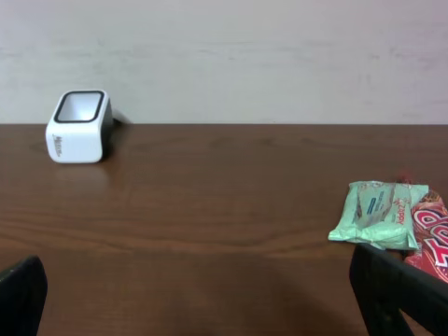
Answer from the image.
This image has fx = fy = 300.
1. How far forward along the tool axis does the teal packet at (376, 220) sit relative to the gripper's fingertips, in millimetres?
About 194 millimetres.
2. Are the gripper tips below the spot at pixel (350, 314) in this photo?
No.
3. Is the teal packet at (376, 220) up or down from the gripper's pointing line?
Down.
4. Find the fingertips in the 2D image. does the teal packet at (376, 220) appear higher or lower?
Higher.
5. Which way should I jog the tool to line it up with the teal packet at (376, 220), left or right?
Right.
